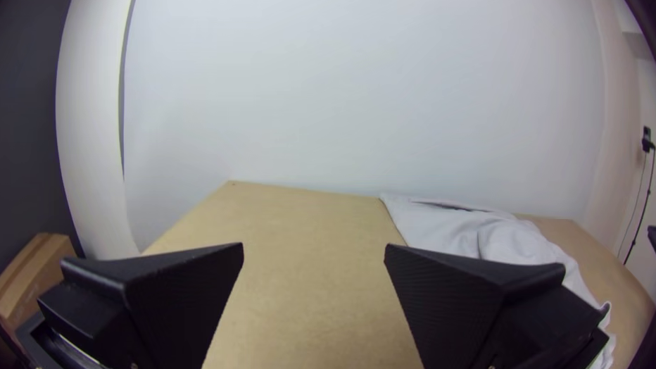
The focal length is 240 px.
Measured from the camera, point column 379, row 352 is seven inches away.
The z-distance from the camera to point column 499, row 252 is fifteen inches.
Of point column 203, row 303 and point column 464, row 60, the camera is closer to point column 203, row 303.
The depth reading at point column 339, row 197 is twenty-two inches.
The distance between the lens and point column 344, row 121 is twenty-one inches.
